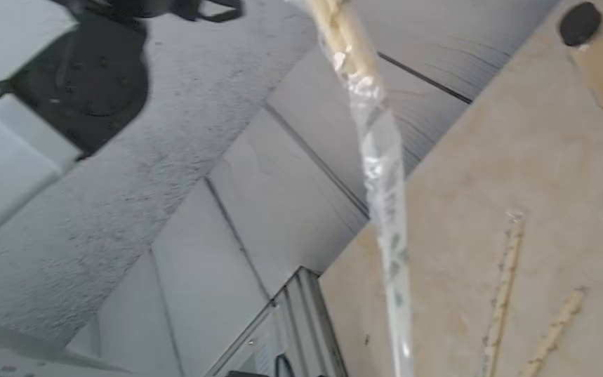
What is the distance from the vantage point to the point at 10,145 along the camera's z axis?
320 mm

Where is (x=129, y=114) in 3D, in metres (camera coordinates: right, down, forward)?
(-0.101, -0.043, 0.326)

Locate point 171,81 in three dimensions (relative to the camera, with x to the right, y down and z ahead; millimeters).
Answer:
(-145, -119, 613)

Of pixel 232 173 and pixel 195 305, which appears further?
pixel 195 305

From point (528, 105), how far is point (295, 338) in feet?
1.414

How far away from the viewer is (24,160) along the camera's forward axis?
0.324 metres

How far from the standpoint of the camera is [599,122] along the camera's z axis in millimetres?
452

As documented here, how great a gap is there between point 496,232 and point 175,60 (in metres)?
0.417

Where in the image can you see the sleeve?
(393,232)

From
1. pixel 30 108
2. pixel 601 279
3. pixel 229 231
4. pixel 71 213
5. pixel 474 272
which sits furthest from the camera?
pixel 229 231

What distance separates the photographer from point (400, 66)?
0.650 metres

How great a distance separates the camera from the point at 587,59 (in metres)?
0.412

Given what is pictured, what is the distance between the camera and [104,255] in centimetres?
70.3

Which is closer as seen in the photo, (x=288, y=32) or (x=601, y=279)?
(x=601, y=279)

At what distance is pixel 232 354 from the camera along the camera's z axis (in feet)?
2.593

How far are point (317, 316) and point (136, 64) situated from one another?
43.9cm

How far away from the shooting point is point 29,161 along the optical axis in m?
0.325

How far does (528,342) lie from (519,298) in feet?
0.145
